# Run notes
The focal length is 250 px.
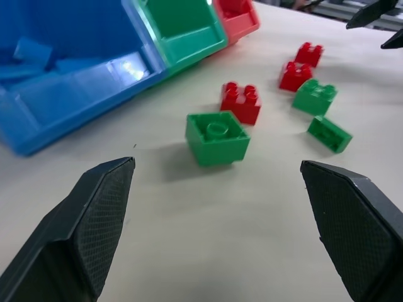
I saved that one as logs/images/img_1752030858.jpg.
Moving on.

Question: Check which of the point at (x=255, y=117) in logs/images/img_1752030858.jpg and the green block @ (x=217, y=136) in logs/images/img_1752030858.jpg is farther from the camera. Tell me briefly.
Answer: the point at (x=255, y=117) in logs/images/img_1752030858.jpg

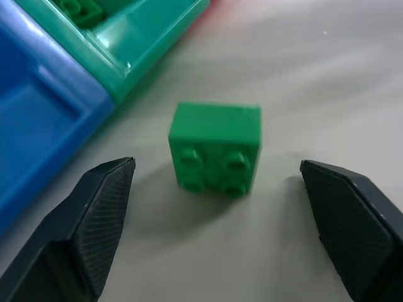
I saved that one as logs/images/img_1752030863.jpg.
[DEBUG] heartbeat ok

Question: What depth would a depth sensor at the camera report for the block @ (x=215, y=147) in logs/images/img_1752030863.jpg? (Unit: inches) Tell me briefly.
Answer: Around 3.6 in.

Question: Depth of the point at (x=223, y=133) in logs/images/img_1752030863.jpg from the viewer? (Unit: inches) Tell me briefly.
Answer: Around 3.6 in.

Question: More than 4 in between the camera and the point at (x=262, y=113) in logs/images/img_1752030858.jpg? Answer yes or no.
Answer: Yes

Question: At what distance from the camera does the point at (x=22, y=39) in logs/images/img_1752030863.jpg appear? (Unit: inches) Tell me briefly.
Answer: Roughly 3.6 in from the viewpoint.

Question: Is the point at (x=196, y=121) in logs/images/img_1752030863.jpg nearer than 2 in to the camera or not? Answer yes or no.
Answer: No

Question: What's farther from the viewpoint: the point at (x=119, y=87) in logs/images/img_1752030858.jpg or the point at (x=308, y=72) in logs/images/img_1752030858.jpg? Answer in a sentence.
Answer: The point at (x=308, y=72) in logs/images/img_1752030858.jpg is deeper.

